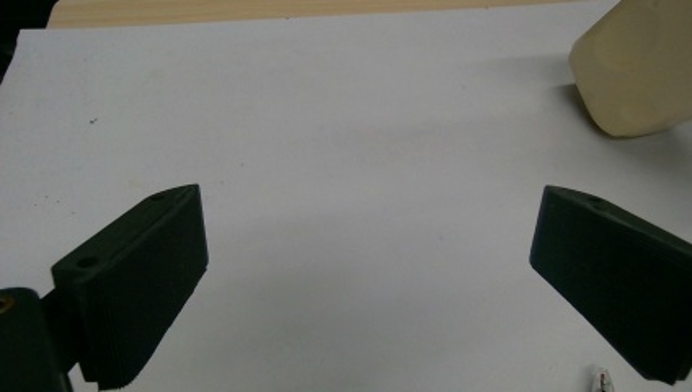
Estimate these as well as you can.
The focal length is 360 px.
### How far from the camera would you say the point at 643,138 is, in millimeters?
Its depth is about 267 mm.

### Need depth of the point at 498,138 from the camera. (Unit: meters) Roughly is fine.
Approximately 0.25 m.

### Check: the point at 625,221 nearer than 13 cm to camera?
yes

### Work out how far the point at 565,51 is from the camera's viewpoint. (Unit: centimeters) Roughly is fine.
32 cm, roughly.

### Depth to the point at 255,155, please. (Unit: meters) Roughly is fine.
0.22 m or so.

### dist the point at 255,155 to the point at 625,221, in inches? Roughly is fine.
Somewhere around 8 in.

